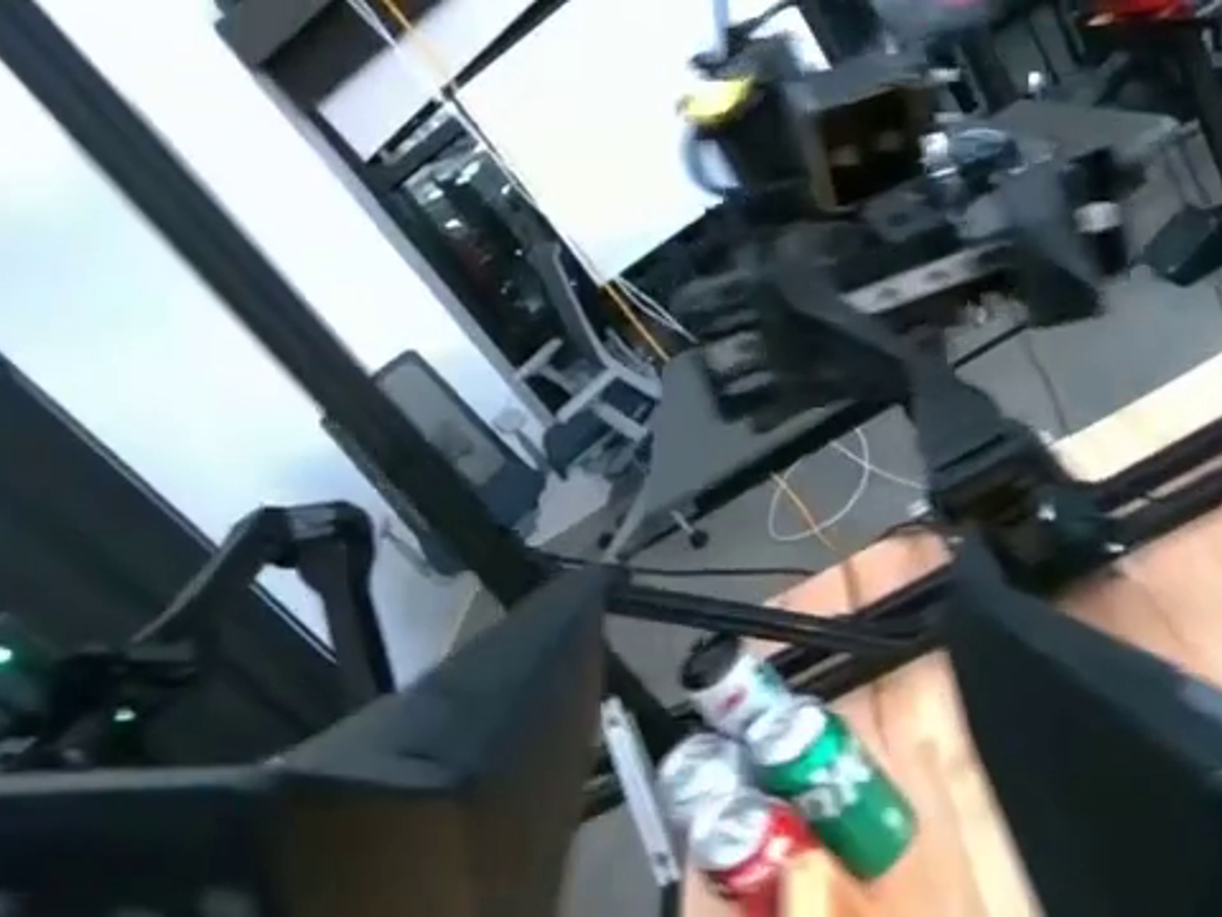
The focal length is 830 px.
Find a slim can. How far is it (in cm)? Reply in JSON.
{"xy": [706, 773], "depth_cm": 54.3}
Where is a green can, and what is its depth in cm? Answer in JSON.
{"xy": [818, 767], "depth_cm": 51.0}
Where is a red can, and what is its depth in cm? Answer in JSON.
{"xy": [749, 836], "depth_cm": 47.8}
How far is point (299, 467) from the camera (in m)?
2.84
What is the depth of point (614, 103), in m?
3.20
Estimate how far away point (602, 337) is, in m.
3.10
